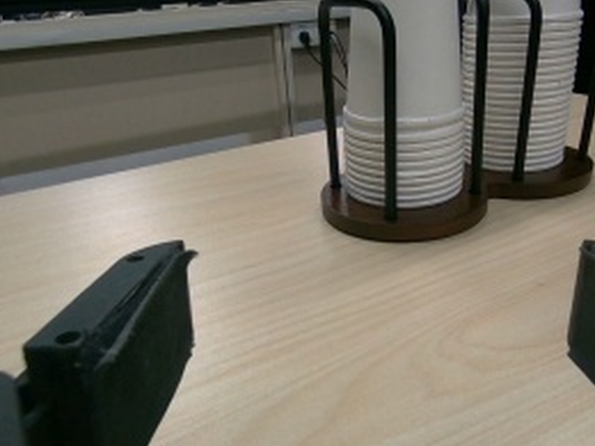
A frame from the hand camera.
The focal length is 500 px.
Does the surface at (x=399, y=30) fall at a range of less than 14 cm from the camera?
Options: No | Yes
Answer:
No
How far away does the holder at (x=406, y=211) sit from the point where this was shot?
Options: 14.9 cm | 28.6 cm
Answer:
28.6 cm
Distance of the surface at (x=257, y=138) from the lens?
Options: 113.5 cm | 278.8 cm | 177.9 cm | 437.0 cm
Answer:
177.9 cm
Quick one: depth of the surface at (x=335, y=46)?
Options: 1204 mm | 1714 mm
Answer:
1714 mm
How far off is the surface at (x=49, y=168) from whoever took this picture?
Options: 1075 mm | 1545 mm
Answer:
1545 mm
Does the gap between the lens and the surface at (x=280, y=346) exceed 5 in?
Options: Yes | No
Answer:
Yes
